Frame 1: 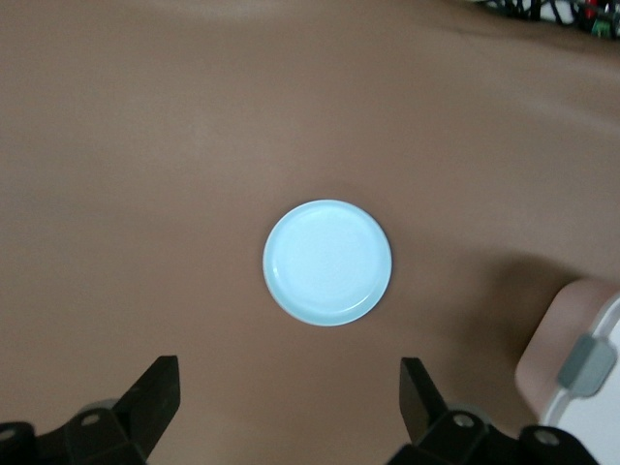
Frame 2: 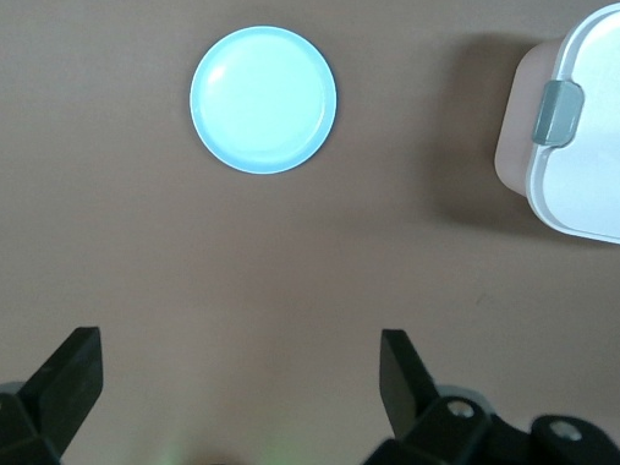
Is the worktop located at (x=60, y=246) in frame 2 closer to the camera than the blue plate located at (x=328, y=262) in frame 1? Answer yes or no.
no
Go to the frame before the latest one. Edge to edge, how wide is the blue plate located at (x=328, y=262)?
0.190 m
